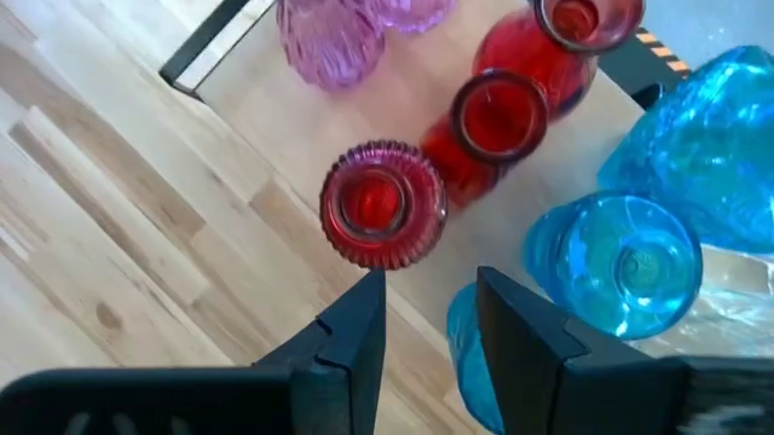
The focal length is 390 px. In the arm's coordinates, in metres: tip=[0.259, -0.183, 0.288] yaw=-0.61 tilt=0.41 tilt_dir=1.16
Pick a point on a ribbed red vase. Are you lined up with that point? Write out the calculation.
Ribbed red vase: at (380, 207)
Going straight down, the gripper lands at: (431, 254)
Gap right in the image ~ -0.018 m
Gap up in the image ~ 0.023 m
Image right, in the arm's axes = (cos(yaw), sin(yaw)) = (cos(-0.61), sin(-0.61)) = (0.820, -0.573)
Image up, in the arm's axes = (-sin(yaw), cos(yaw)) = (0.573, 0.820)
Move = gap right * image right + gap up * image up = -0.018 * (0.820, -0.573) + 0.023 * (0.573, 0.820) = (-0.002, 0.029) m
Goal = tip + move = (0.259, -0.183) + (-0.002, 0.029) = (0.257, -0.154) m
Distance to move = sqrt((-0.002)**2 + 0.029**2) = 0.029 m
Lined up (within 0.02 m)? 0.029 >= 0.02, so no
